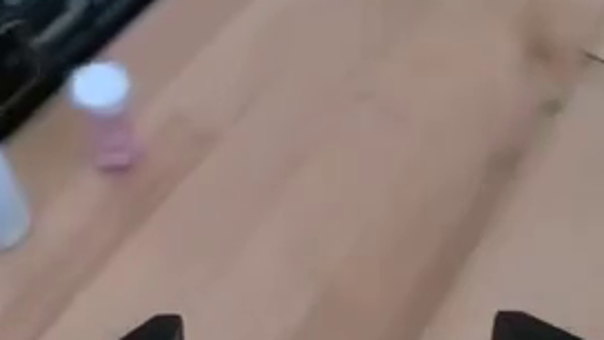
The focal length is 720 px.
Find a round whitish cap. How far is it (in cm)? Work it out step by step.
Pixel: (101, 85)
Edge pixels: (72, 87), (129, 87)
Span in pixels = 129 - 72 = 57 px
Actual span ≈ 2.7 cm
Depth = focal length × actual span / span in pixels = 720 × 2.7 / 57 = 34.1 cm
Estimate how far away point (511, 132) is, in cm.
42.0
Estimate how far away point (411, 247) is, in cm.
38.0
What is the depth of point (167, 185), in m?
0.388
